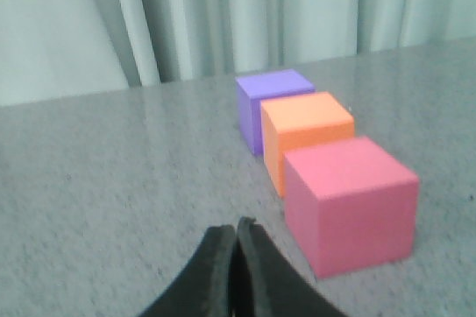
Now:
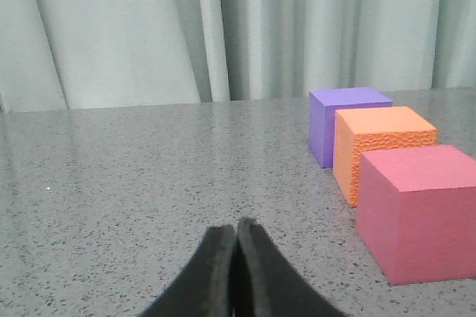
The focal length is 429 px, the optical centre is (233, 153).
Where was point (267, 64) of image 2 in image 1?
[194, 42]
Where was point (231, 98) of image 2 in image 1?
[161, 80]
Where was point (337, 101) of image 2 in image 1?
[262, 90]
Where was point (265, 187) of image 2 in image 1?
[198, 185]
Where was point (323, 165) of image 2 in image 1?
[254, 154]
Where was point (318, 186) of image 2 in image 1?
[250, 178]
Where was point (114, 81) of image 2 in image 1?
[32, 74]
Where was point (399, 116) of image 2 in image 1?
[320, 106]
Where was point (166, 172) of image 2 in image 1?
[96, 176]
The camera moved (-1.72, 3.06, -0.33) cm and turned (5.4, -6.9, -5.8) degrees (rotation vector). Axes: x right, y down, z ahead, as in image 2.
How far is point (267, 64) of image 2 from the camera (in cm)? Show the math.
Match in image 1: (194, 42)
Lens distortion: small
Corrected for the turn = (194, 42) rotated by (-5.4, 6.9, 5.8) degrees = (255, 84)
Shift in y = 84 - 64 = 20 px
Pixels from centre = 84 - 153 = -69 px
Depth = (focal length * move down - pixels from centre * move ahead) / shift = (429 * 3.06 - (-69) * (-0.33)) / 20 = (1312.74 - 22.77) / 20 = 1289.97 / 20 = 64.5 cm
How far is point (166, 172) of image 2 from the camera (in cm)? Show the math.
Match in image 1: (96, 176)
Lens distortion: small
Corrected for the turn = (96, 176) rotated by (-5.4, 6.9, 5.8) degrees = (147, 204)
Shift in y = 204 - 172 = 32 px
Pixels from centre = 204 - 153 = 51 px
Depth = (focal length * move down - pixels from centre * move ahead) / shift = (429 * 3.06 - 51 * (-0.33)) / 32 = (1312.74 - (-16.83)) / 32 = 1329.57 / 32 = 41.5 cm
